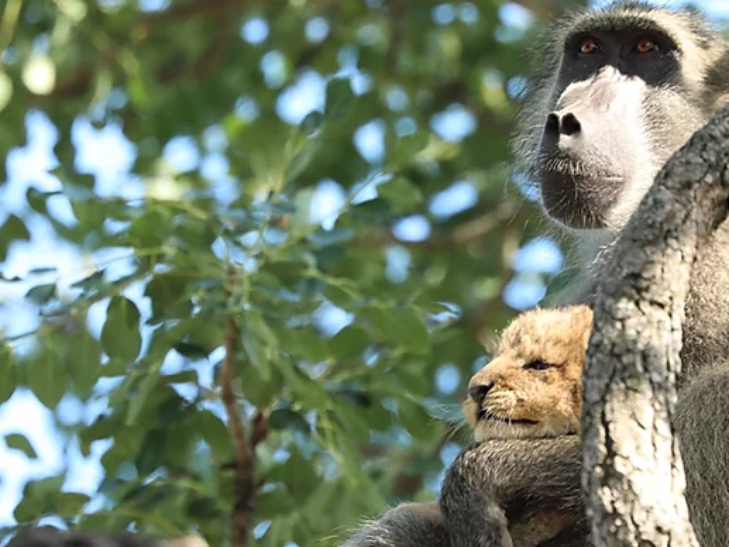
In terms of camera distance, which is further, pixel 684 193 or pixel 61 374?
pixel 61 374

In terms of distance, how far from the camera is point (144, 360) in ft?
35.4

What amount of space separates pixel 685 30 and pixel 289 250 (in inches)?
95.1

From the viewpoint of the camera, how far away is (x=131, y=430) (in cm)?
1138

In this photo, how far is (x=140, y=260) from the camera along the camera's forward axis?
10.8m

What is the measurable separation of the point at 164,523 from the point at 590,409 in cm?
501

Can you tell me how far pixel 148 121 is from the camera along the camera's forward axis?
2159cm

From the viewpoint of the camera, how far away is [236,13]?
21317 millimetres

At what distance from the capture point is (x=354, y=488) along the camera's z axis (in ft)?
36.7

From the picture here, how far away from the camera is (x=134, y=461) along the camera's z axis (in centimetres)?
1167

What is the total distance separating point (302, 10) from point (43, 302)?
32.7 feet

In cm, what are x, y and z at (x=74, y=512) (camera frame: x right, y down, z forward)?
(-103, 84, 1125)

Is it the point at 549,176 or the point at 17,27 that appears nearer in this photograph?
the point at 549,176

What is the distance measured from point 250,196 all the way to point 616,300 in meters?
7.96

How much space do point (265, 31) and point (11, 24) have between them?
26.8 ft

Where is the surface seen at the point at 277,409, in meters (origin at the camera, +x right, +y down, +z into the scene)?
(-0.31, 0.48, 11.15)

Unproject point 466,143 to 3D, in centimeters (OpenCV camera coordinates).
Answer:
(69, -89, 2151)

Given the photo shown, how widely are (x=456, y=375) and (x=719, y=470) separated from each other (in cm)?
1258

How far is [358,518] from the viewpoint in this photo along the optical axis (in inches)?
450

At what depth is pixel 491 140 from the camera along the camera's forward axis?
21429 mm

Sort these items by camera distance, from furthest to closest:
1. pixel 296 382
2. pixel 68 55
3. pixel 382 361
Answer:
pixel 68 55 > pixel 382 361 > pixel 296 382

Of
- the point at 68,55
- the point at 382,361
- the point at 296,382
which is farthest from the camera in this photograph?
the point at 68,55

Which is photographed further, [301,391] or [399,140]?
[399,140]
